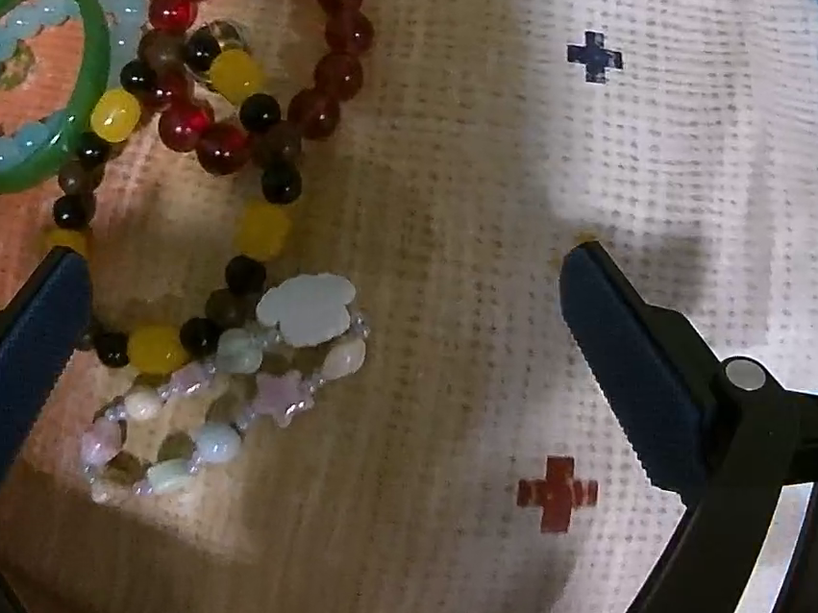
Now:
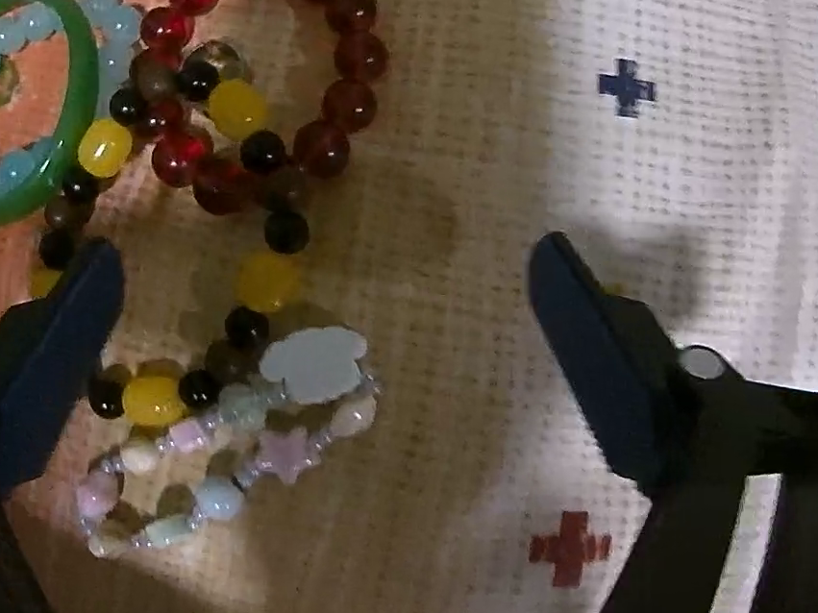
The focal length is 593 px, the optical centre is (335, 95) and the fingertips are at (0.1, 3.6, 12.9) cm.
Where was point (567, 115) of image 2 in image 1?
[539, 82]
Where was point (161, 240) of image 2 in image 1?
[167, 200]
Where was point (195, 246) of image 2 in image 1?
[197, 204]
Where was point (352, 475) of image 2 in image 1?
[344, 417]
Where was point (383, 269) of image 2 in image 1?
[372, 221]
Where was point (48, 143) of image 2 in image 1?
[61, 117]
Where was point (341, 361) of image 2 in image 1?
[332, 306]
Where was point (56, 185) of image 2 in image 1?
[70, 151]
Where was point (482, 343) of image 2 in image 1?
[464, 290]
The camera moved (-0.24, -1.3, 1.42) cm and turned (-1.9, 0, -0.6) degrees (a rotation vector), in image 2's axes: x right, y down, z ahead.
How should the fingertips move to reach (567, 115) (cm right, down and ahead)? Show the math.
Match in image 1: (539, 82)
Lens distortion: small
With the camera's turn undone = (539, 82) rotated by (1.9, 0, 0.6) degrees = (539, 64)
Shift in y = 64 - 115 = -51 px
Pixels from centre = 64 - 95 = -31 px
Depth = (focal length * move down - pixels from centre * move ahead) / shift = (593 * (-1.3) - (-31) * 1.42) / (-51) = (-770.9 - (-44.02)) / (-51) = -726.88 / (-51) = 14.3 cm
Right of the camera ≈ 5.9 cm
Down from the camera ≈ 0.5 cm
Offset = (right, down, depth) - fingertips = (5.9, 0.5, 14.3) - (0.1, 3.6, 12.9) = (5.8, -3.1, 1.4) cm
Would closing now pinch that exact spot? no
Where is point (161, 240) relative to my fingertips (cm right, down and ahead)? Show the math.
Match in image 1: (167, 200)
Lens distortion: small
With the camera's turn undone = (167, 200) rotated by (1.9, 0, 0.6) degrees = (167, 178)
Shift in y = 178 - 240 = -62 px
Pixels from centre = 178 - 95 = 83 px
Depth = (focal length * move down - pixels from centre * move ahead) / shift = (593 * (-1.3) - 83 * 1.42) / (-62) = (-770.9 - 117.86) / (-62) = -888.76 / (-62) = 14.3 cm
Right of the camera ≈ -4.4 cm
Down from the camera ≈ 3.7 cm
Offset = (right, down, depth) - fingertips = (-4.4, 3.7, 14.3) - (0.1, 3.6, 12.9) = (-4.5, 0.1, 1.4) cm
Would closing now pinch that exact spot? maybe
